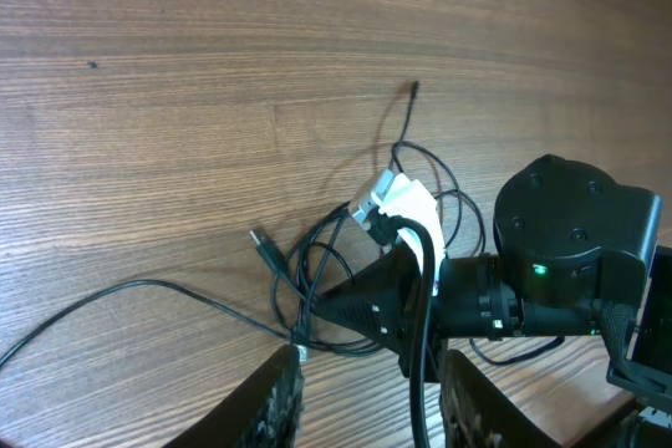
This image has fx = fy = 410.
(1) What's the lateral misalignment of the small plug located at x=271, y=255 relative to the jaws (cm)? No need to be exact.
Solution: 9 cm left.
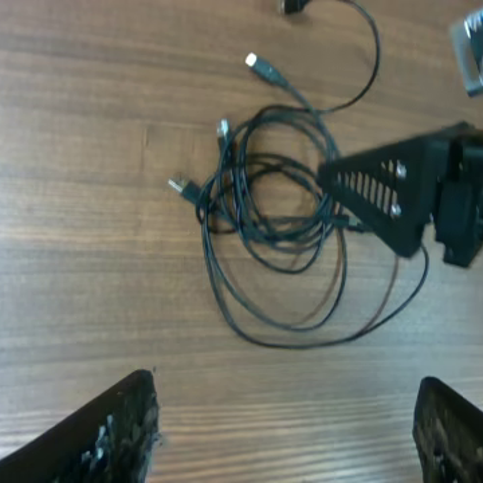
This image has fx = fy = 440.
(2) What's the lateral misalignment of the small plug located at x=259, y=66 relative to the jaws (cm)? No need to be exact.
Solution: 3 cm left.
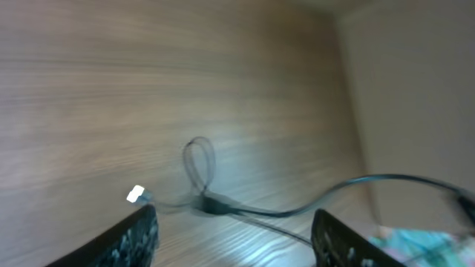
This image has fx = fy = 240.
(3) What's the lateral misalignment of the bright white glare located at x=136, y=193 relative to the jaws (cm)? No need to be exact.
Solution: 15 cm left.
